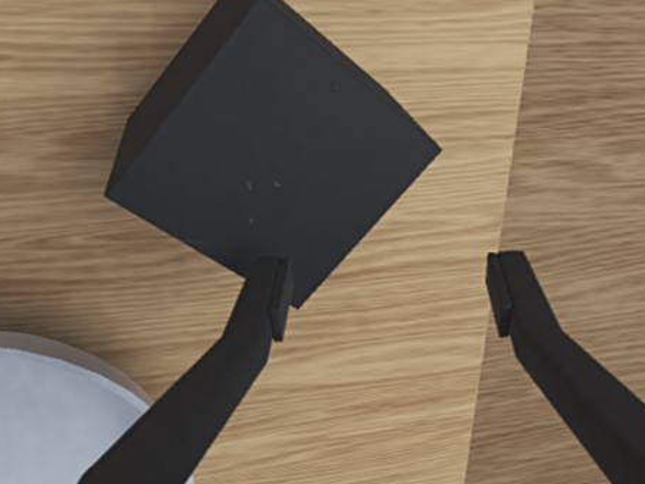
Given the cube @ (267, 143) and the point at (449, 406), return the one farther from the camera. The point at (449, 406).
Given the point at (521, 131) and the point at (470, 231), return the one farther from the camera. The point at (521, 131).
Given the point at (625, 238) and the point at (454, 10), return the one farther from the camera. The point at (625, 238).
What's the range from the camera to the point at (373, 77)? 21.6 cm.
